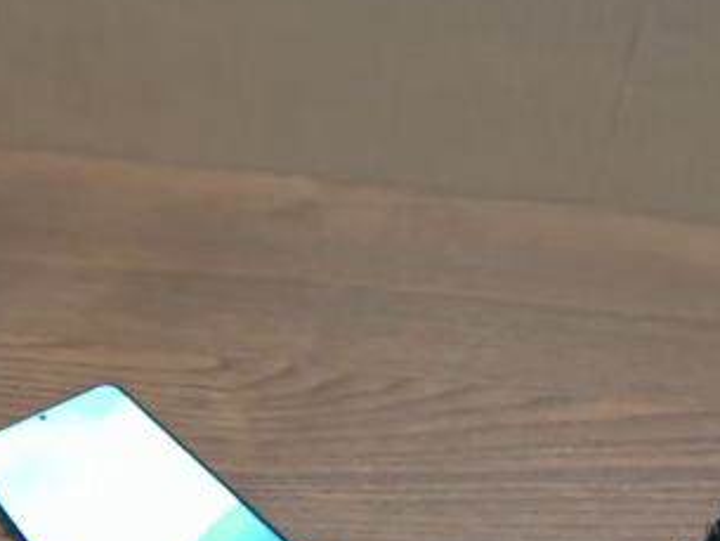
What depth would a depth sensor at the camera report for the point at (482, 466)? 13.7 inches
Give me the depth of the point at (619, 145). 23.6 inches
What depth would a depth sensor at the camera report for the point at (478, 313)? 18.2 inches
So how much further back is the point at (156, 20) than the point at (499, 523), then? 9.9 inches
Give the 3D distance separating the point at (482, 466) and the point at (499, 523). 1.3 inches
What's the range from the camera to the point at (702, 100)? 22.9 inches
